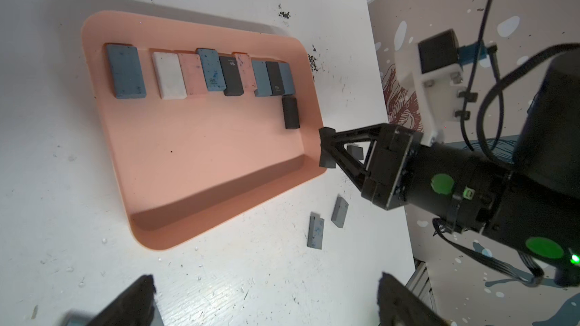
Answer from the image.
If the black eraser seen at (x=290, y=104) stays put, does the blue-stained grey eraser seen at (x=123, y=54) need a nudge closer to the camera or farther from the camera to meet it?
farther
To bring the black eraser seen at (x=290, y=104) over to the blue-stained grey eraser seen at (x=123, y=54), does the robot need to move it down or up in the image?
up
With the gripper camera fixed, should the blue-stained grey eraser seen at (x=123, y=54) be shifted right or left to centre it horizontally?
right
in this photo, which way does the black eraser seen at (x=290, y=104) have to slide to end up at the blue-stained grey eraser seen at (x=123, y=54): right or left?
left
